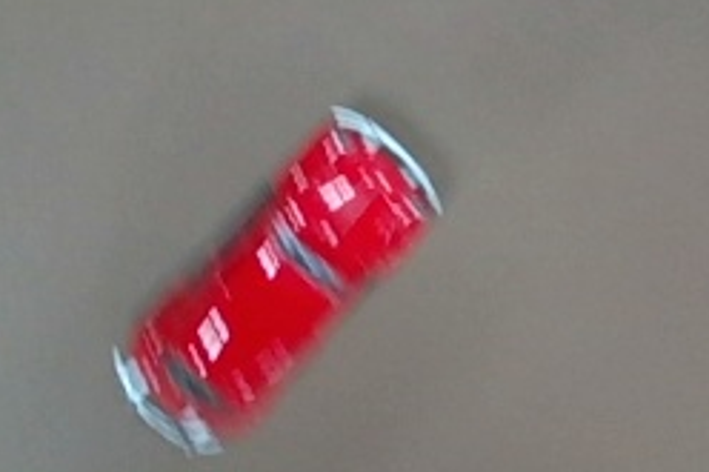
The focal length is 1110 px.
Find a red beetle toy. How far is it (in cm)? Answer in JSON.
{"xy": [201, 364], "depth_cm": 34.8}
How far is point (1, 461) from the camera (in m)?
0.359
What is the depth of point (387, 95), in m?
0.353
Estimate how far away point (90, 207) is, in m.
0.349
